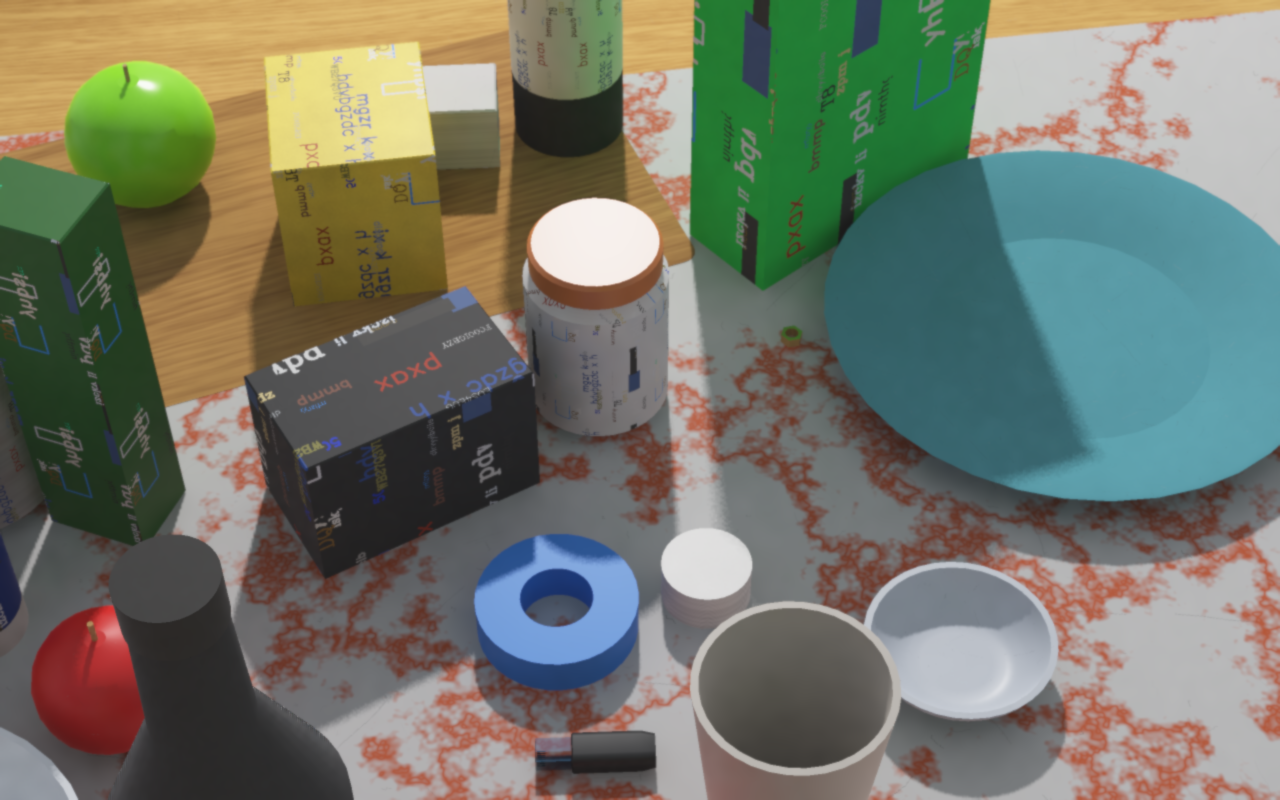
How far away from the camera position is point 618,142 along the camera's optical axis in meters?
1.15

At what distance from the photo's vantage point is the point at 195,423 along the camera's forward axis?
3.300ft

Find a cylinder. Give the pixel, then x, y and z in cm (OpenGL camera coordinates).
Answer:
(705,577), at (2.9, -7.7, -91.5)

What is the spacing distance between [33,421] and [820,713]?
1.189 ft

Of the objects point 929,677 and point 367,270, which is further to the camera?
point 367,270

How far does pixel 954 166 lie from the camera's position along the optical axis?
1102 mm

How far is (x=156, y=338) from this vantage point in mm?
1044

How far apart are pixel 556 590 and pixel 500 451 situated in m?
0.07

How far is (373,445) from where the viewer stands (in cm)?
89.9

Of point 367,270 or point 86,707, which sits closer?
point 86,707

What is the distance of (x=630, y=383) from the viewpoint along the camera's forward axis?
97.1 cm

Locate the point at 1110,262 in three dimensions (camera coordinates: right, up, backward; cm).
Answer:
(24.1, 7.0, -107.5)

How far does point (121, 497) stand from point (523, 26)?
0.33 metres

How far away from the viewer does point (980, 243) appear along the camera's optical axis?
1082mm

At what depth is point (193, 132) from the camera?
1075mm

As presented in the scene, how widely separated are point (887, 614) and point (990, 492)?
0.10 meters

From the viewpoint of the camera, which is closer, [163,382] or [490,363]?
[490,363]

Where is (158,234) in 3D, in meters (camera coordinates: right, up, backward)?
(-0.251, 0.086, -1.096)
